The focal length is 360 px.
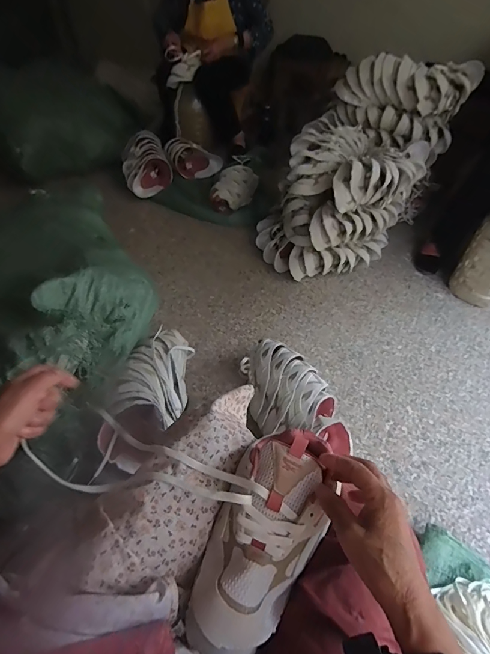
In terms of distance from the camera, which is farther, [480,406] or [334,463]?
[480,406]

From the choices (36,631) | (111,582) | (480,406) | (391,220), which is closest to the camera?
(36,631)

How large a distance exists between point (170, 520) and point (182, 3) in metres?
2.301

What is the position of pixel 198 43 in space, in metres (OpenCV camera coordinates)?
(-0.246, -1.496, 1.911)

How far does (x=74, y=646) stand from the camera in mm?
316

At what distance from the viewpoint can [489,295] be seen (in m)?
1.260

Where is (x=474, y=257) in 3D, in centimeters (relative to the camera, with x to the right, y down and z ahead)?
(78.4, -23.7, 123.6)

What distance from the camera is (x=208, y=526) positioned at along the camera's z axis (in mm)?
420

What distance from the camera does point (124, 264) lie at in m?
0.884

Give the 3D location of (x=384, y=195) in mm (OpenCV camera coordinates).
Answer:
(465, -441, 1210)

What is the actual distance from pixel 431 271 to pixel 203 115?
53.18 inches

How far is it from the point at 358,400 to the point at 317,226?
0.582m

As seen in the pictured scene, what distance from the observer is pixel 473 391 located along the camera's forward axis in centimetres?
106.5

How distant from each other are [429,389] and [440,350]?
0.577ft

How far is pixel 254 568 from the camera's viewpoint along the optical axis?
1.207 feet

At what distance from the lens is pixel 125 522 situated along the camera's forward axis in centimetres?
39.8

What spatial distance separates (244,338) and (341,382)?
323 millimetres

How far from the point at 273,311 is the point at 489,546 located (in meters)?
0.822

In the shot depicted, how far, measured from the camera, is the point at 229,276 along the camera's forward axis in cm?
133.1

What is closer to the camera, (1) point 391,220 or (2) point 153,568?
(2) point 153,568

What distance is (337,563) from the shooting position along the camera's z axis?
38.9cm

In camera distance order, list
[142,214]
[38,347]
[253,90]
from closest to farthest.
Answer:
1. [38,347]
2. [142,214]
3. [253,90]

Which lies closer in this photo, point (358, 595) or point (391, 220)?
point (358, 595)
